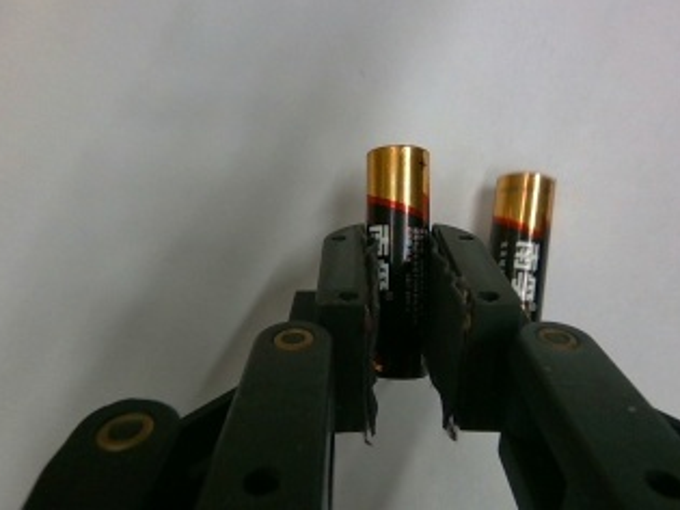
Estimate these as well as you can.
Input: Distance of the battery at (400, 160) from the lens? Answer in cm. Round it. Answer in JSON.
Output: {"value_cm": 9}
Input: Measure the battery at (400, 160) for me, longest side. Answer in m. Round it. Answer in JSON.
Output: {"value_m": 0.04}
